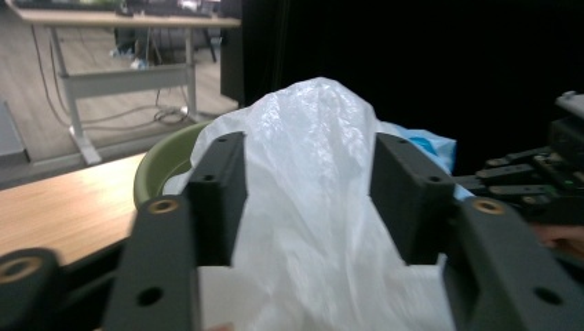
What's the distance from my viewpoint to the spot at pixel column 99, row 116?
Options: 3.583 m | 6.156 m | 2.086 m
2.086 m
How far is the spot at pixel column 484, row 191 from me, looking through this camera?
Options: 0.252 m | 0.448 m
0.252 m
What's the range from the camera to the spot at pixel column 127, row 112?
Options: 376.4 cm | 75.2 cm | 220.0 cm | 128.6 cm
220.0 cm
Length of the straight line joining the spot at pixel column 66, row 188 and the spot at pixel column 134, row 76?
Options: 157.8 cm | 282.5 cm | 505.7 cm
157.8 cm
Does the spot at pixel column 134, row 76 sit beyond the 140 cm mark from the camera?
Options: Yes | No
Yes
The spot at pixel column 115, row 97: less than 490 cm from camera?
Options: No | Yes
Yes
